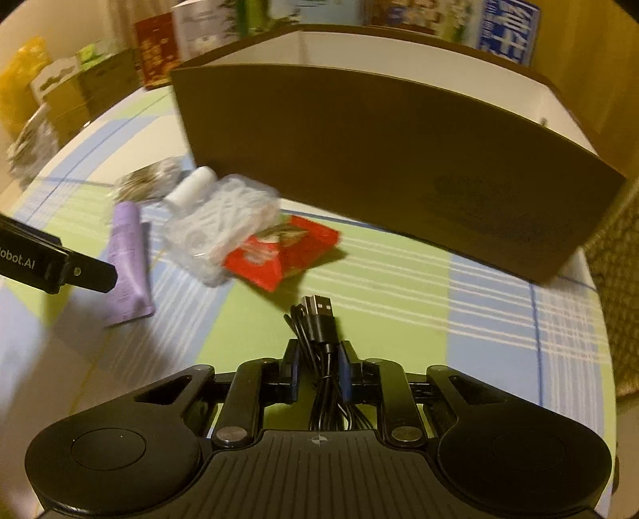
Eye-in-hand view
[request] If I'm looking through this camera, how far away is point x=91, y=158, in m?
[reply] 0.330
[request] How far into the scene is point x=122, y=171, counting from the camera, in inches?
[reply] 11.8
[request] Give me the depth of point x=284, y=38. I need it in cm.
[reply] 29.5
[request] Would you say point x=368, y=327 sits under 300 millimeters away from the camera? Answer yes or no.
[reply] Yes.
